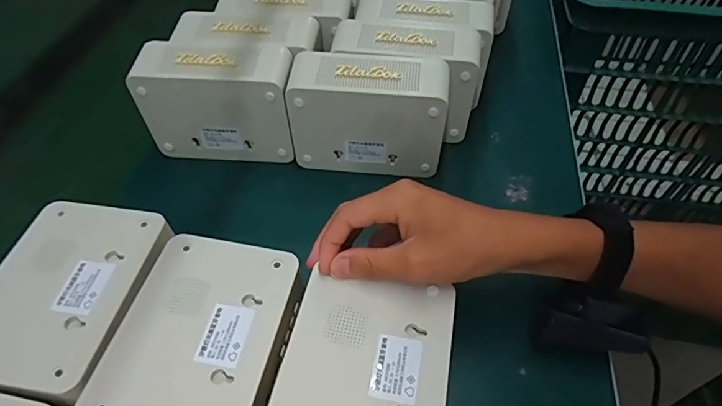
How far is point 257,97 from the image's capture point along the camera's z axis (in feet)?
1.316

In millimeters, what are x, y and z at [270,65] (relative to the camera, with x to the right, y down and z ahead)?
(-79, -120, 401)

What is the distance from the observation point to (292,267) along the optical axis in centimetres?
33.3

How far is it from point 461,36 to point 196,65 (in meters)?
0.240

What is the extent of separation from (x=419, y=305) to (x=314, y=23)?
11.50 inches

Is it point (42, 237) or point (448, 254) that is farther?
point (42, 237)

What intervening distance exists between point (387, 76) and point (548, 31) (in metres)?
0.333

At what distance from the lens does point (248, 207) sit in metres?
0.444

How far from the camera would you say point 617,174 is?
2.386ft

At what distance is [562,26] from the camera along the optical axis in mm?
585

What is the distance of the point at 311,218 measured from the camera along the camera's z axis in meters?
0.438

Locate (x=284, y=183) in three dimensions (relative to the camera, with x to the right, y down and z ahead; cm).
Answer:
(-7.6, -1.9, 45.4)

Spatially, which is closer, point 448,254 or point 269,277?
point 448,254

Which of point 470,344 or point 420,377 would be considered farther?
point 470,344

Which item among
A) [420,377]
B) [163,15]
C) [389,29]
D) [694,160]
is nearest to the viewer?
[420,377]

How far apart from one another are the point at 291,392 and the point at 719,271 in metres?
0.297

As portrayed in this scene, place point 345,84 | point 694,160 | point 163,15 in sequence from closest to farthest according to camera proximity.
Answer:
point 345,84 < point 694,160 < point 163,15

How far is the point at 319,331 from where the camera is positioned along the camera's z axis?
301mm

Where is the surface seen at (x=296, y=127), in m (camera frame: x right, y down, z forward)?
(-0.060, -0.070, 0.426)

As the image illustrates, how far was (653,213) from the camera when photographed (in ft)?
2.566

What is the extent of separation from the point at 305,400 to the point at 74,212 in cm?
23.8

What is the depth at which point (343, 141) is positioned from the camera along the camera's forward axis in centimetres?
42.9

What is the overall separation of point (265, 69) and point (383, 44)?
10.8 centimetres
